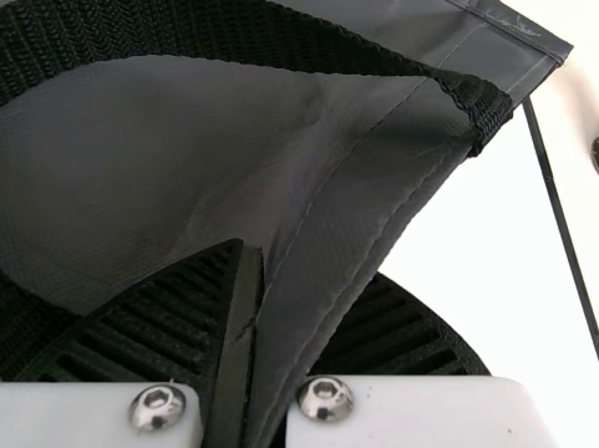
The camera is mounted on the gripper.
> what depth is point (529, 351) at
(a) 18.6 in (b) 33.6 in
(a) 18.6 in
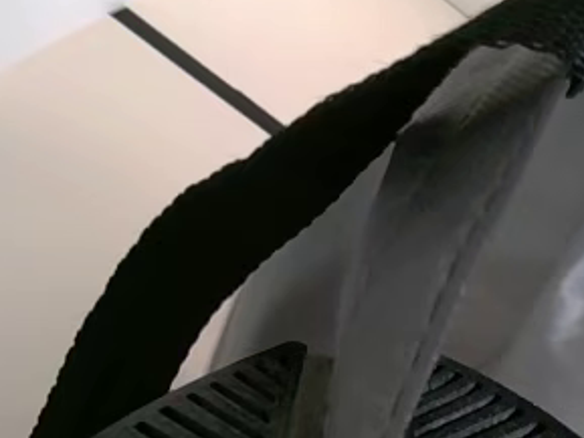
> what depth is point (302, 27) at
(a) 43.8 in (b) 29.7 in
(b) 29.7 in
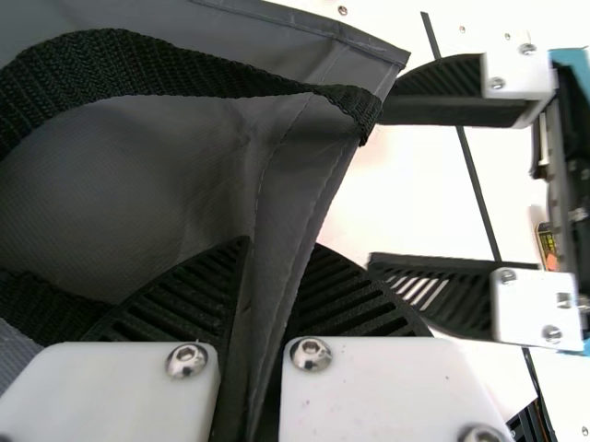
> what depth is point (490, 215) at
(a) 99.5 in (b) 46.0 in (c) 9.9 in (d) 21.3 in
(d) 21.3 in
